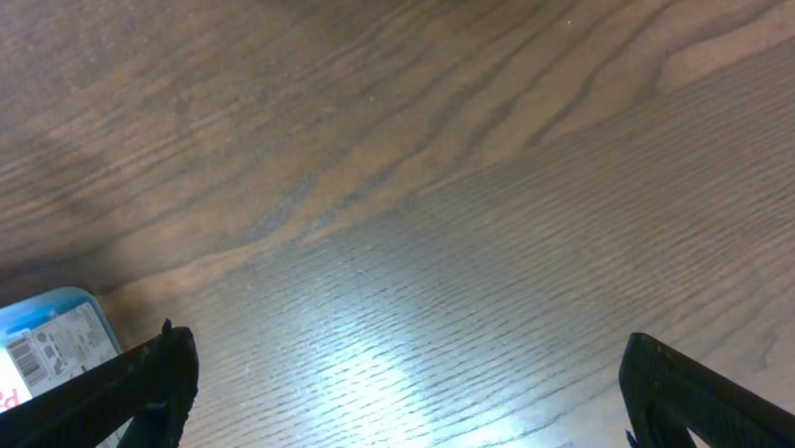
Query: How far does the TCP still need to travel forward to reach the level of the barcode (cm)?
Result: 8.5
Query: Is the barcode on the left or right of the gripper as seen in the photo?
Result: left
